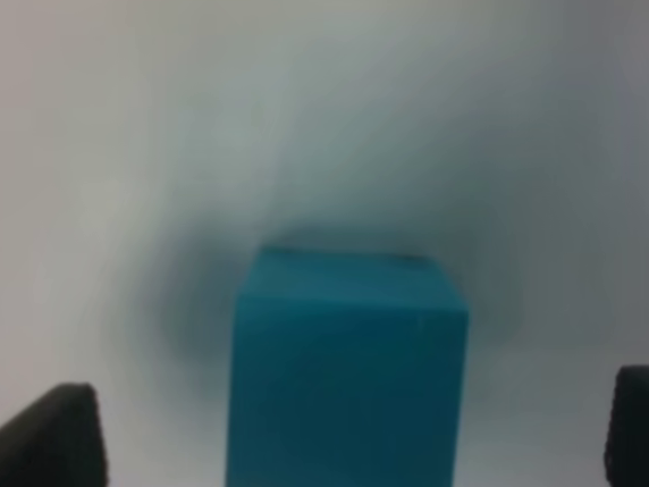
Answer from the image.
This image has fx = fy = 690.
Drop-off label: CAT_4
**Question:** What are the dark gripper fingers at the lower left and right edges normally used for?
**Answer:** They are used for gripping and holding objects.

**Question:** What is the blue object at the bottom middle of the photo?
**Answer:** A block

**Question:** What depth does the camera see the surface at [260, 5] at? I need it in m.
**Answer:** 0.142 meters.

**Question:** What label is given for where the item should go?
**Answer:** CAT_4

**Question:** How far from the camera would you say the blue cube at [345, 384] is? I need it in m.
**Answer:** 0.115 meters.

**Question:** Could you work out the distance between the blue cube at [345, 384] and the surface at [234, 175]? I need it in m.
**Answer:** 0.055 meters.

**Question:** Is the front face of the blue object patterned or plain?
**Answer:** Plain

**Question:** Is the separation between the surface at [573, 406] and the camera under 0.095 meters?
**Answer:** No.

